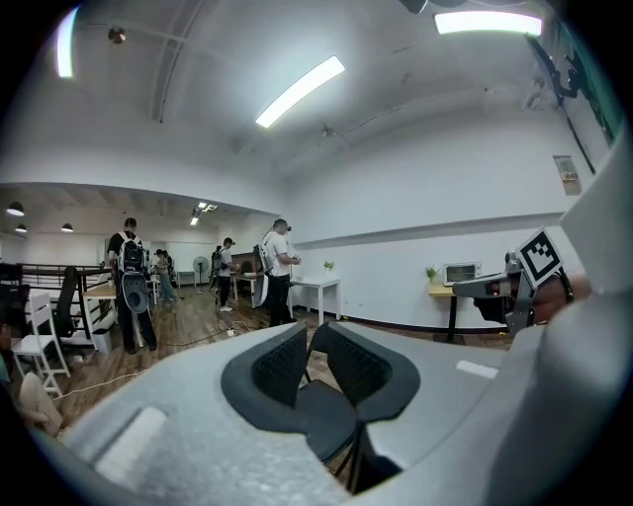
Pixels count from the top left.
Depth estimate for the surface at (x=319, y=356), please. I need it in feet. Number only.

5

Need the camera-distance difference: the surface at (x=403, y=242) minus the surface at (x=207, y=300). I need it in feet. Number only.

-6

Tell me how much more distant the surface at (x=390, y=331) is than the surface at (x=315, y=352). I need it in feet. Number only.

1

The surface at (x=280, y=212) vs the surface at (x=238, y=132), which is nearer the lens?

surface at (x=238, y=132)

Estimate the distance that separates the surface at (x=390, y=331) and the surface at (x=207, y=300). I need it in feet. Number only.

16

